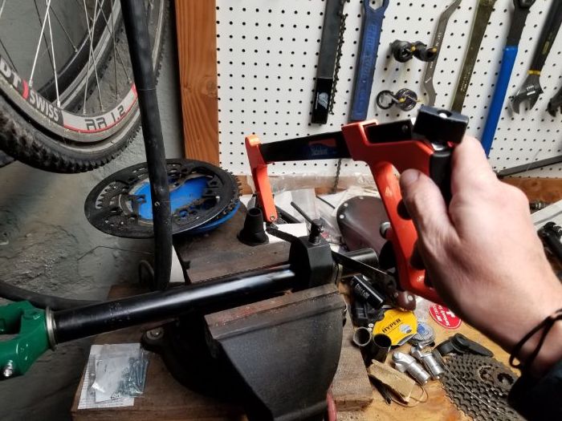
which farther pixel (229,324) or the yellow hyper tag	The yellow hyper tag.
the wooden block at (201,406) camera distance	45.7 centimetres.
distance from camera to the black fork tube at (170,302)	36.8 centimetres.
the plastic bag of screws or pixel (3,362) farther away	The plastic bag of screws.
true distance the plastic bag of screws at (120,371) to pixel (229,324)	18.7 centimetres.
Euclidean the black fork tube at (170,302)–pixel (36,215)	37.9 centimetres.
